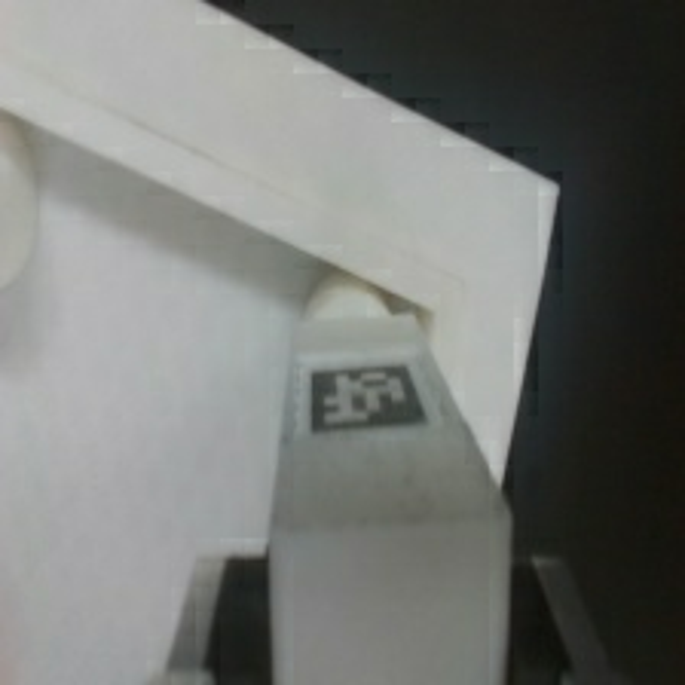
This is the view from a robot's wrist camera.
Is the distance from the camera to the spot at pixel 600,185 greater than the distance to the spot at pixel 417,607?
Yes.
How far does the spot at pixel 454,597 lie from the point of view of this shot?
~6.3 cm.
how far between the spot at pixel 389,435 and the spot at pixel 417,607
~1.7 cm.
